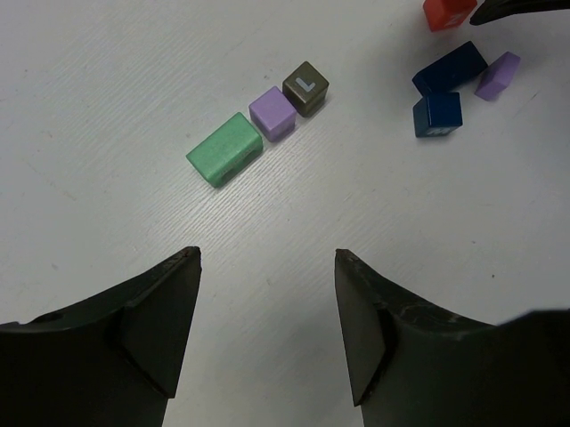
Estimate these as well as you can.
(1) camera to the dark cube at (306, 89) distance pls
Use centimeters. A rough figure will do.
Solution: 29 centimeters.
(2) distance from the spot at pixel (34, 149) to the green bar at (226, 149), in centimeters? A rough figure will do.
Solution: 18 centimeters.
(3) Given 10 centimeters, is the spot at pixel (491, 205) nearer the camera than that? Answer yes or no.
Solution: No.
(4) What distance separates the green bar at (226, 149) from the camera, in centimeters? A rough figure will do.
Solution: 29 centimeters.
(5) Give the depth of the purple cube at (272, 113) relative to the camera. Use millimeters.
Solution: 290 millimeters.
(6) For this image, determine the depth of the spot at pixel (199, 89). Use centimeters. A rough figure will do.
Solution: 32 centimeters.
